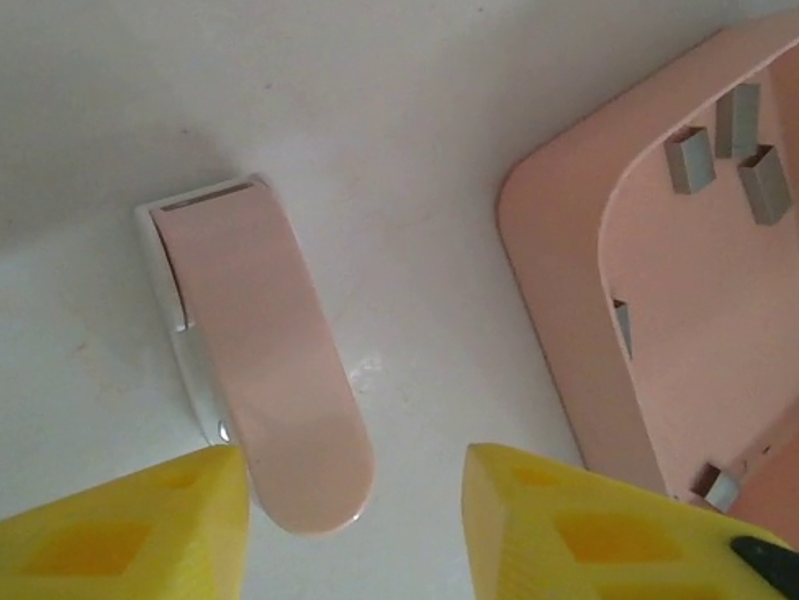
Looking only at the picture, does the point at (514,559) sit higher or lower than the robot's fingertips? lower
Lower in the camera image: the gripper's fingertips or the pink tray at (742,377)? the gripper's fingertips
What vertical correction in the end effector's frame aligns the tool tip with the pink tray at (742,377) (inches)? down by 3.0
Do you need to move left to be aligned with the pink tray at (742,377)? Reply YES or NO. NO
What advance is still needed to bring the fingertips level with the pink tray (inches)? 4.7
